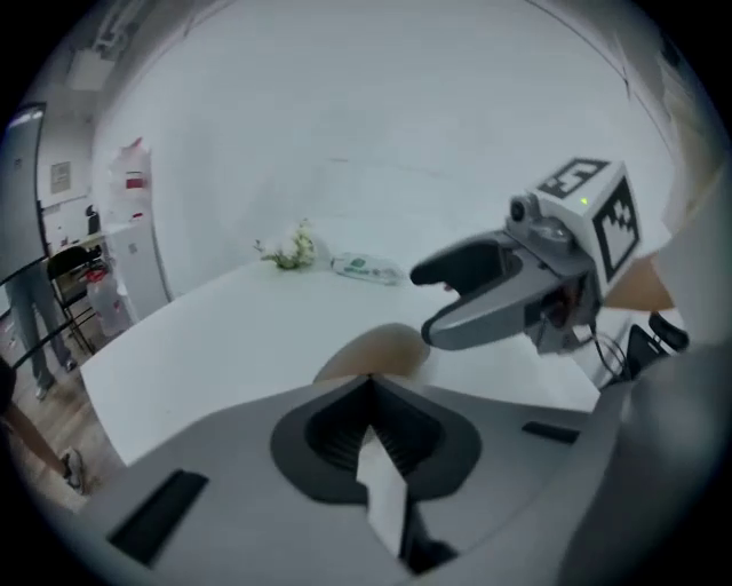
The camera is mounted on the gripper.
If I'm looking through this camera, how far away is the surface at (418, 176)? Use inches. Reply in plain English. Depth: 16.4 inches.
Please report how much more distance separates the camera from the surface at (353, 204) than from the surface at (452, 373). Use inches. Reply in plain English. 10.4 inches behind.
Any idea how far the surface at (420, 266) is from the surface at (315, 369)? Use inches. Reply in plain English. Looks like 6.6 inches.
